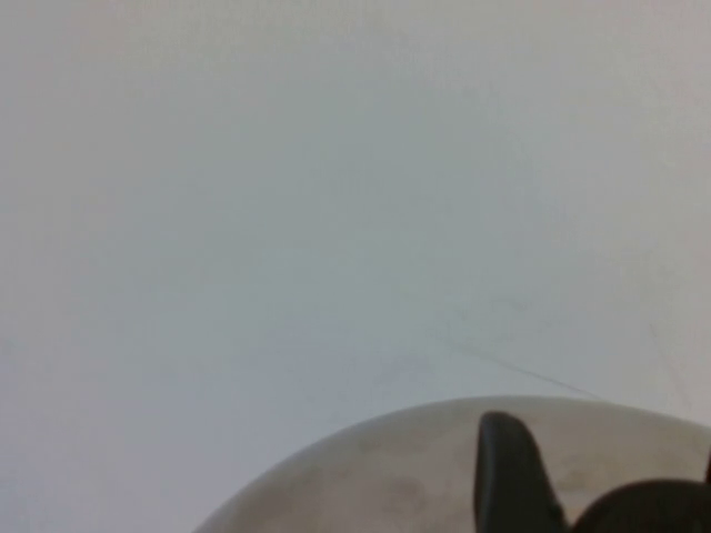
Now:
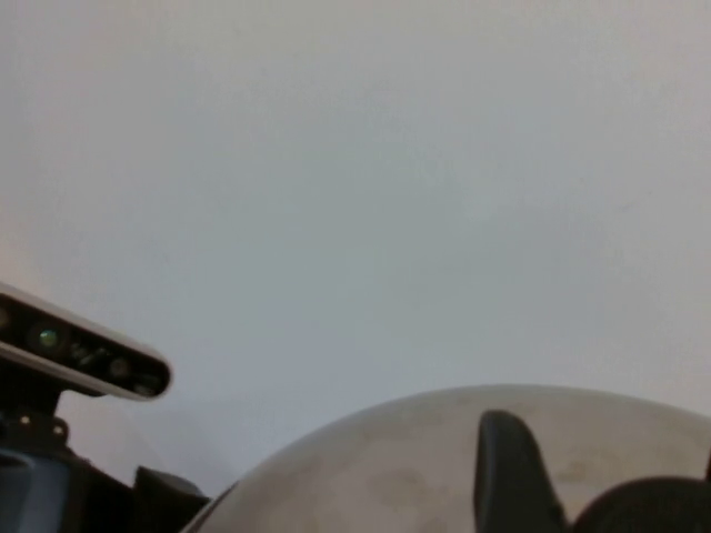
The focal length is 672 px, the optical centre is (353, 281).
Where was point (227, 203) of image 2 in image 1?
out of view
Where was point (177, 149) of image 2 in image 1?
out of view
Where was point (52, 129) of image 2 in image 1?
out of view
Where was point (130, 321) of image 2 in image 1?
out of view
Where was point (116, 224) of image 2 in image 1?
out of view
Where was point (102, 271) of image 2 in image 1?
out of view
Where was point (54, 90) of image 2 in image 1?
out of view
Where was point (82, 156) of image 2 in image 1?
out of view
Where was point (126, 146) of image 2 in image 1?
out of view
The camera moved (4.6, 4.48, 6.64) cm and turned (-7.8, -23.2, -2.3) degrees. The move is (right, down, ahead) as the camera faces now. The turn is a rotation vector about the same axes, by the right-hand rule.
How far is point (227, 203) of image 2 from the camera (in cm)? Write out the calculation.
In image 1: out of view, so can't triangulate
Estimated depth ~ 61.5 cm
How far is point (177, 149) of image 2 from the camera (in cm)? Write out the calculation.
In image 1: out of view, so can't triangulate
Estimated depth ~ 61.2 cm
